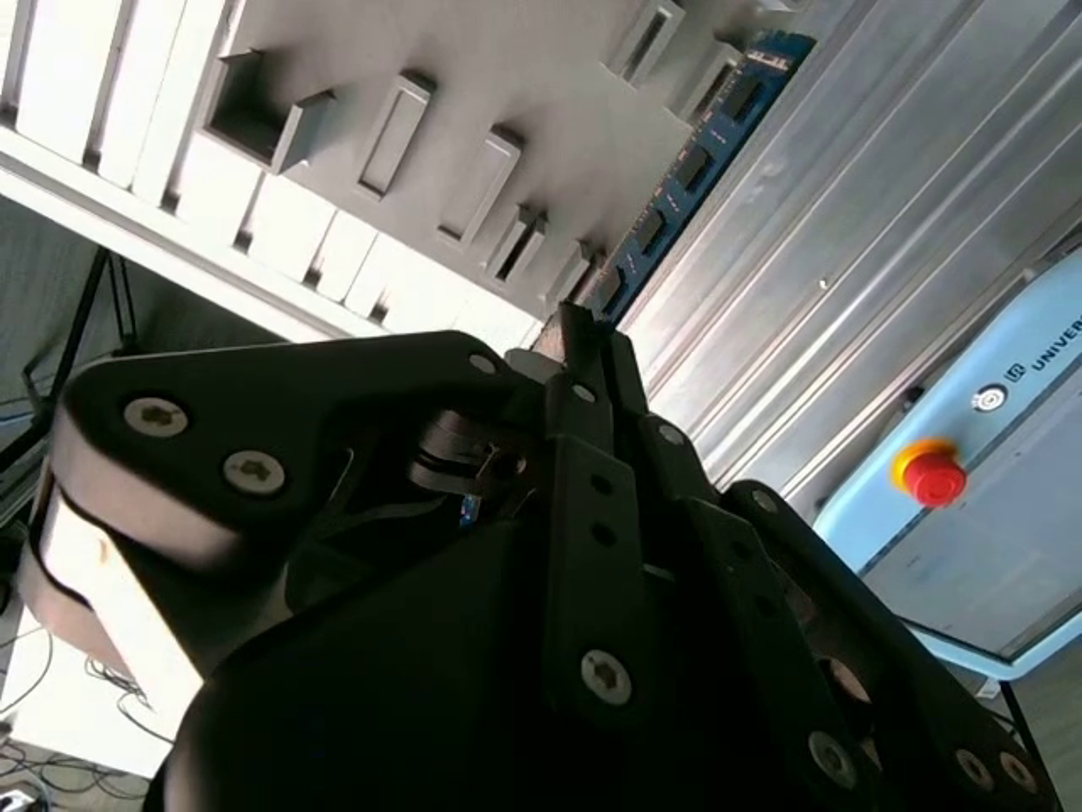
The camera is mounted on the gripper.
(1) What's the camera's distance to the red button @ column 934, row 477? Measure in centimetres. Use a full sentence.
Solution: The range from the camera to the red button @ column 934, row 477 is 35.5 centimetres.
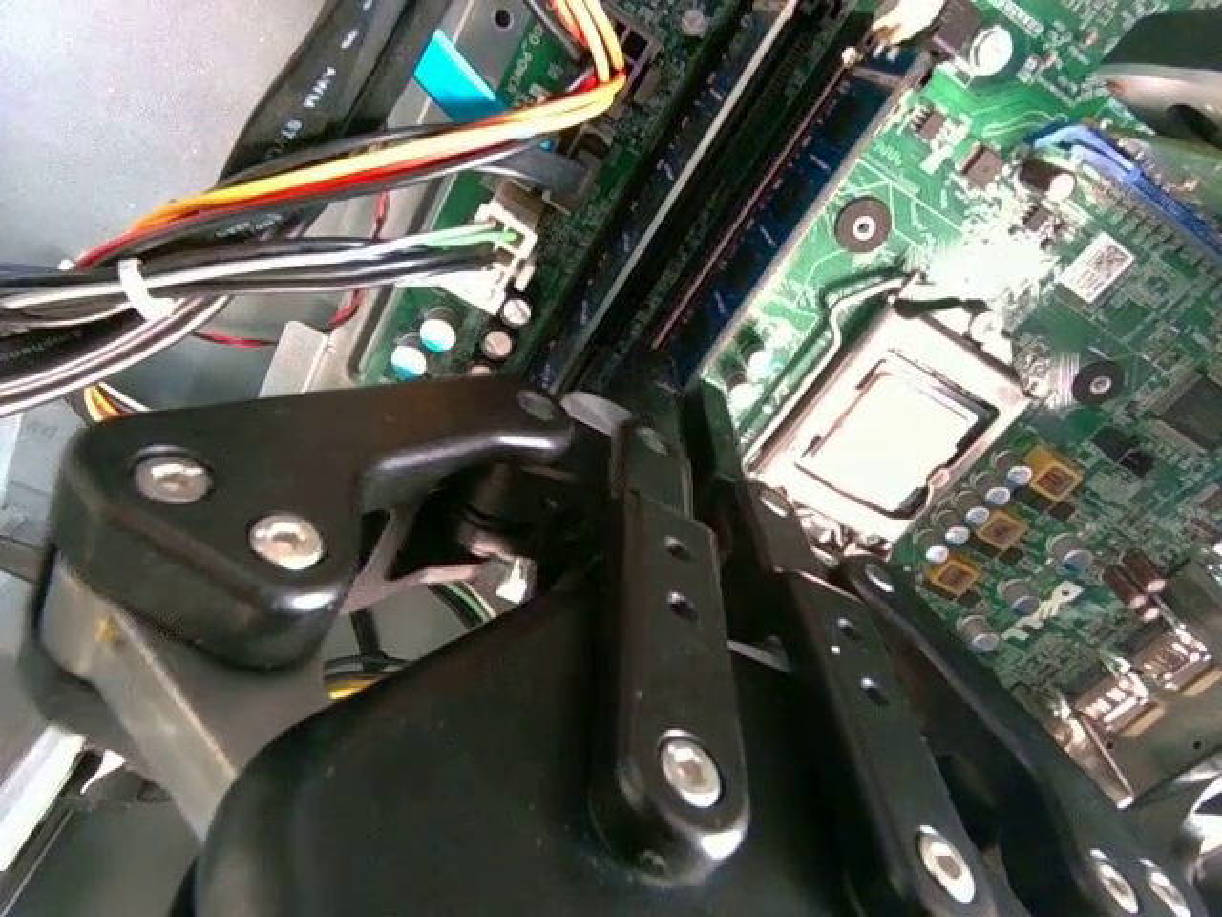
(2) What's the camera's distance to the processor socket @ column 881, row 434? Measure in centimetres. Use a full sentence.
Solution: The range from the camera to the processor socket @ column 881, row 434 is 18.3 centimetres.
